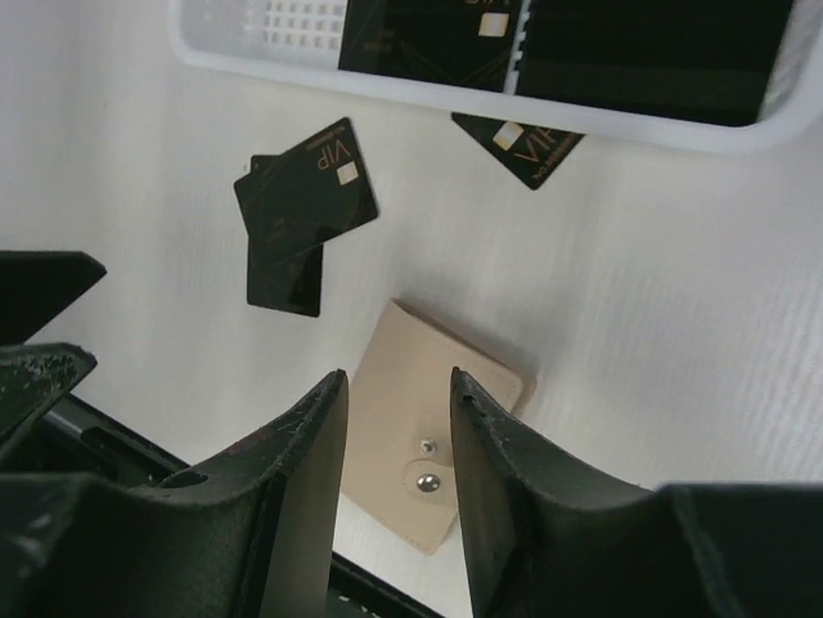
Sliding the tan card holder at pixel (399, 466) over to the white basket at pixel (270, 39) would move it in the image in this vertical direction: up.
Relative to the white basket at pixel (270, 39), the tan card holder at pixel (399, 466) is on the right in the image.
